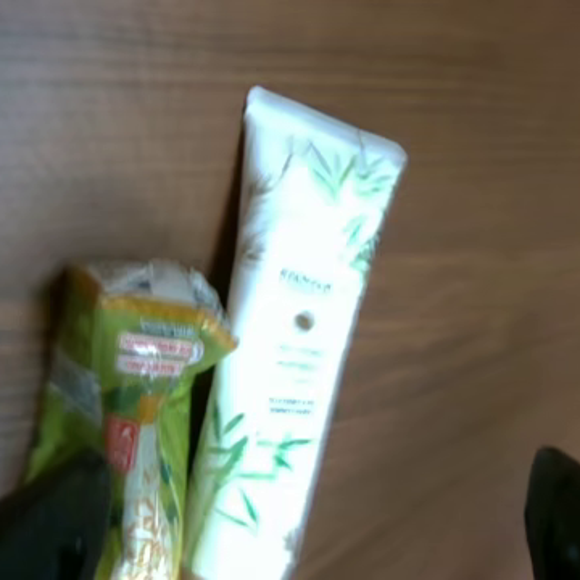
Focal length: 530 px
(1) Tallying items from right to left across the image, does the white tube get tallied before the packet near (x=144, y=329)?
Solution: Yes
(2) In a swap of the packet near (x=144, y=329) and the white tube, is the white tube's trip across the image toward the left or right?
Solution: Left
